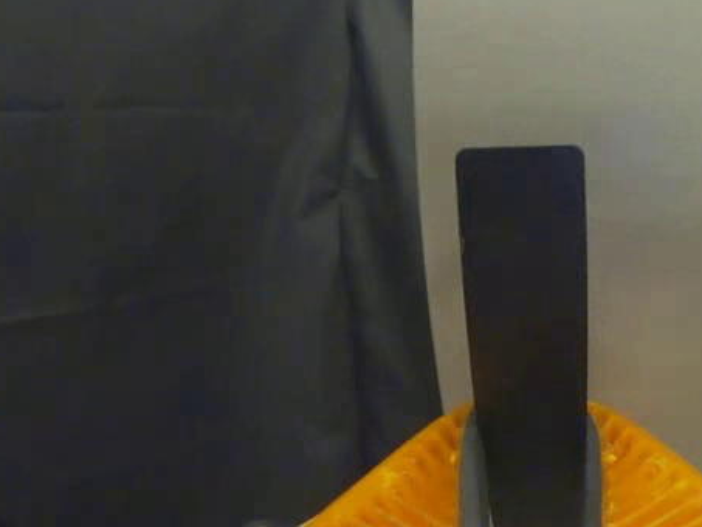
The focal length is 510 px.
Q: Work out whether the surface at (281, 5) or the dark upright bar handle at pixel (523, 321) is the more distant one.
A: surface at (281, 5)
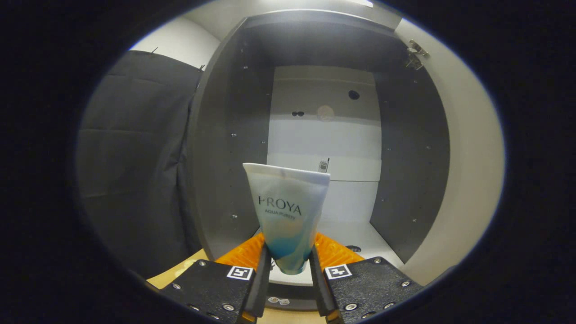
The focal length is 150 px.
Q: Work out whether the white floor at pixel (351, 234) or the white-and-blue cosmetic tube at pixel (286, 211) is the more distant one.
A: white floor
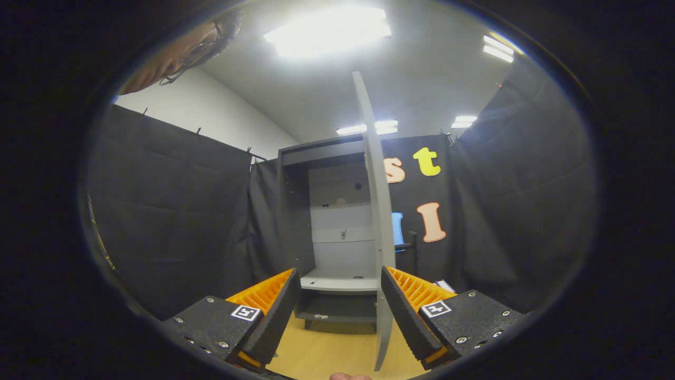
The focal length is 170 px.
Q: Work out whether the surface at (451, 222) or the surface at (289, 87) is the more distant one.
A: surface at (289, 87)
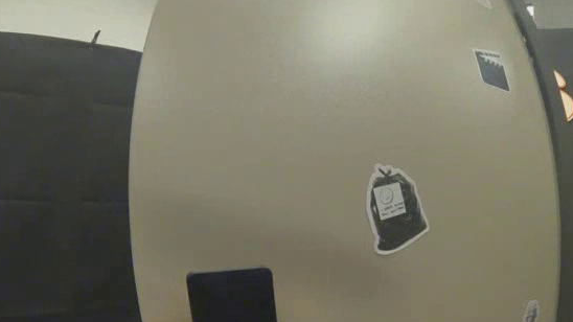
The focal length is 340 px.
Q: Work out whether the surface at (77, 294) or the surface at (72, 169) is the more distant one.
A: surface at (72, 169)
